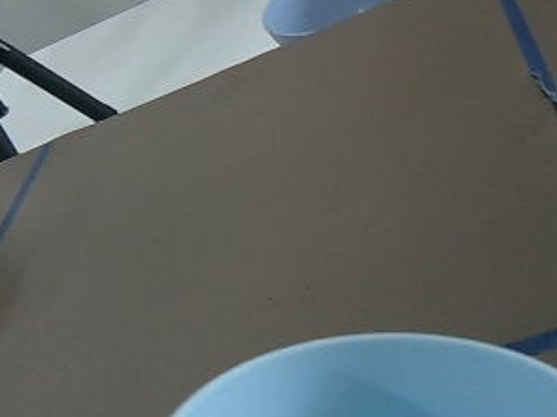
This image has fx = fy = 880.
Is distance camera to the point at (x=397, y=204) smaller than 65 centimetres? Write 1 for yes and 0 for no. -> 1
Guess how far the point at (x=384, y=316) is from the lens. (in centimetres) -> 38.1 centimetres
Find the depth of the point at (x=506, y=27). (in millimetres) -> 505 millimetres
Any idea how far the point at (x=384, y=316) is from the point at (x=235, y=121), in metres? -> 0.259 metres
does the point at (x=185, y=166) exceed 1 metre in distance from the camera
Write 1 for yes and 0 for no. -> 0
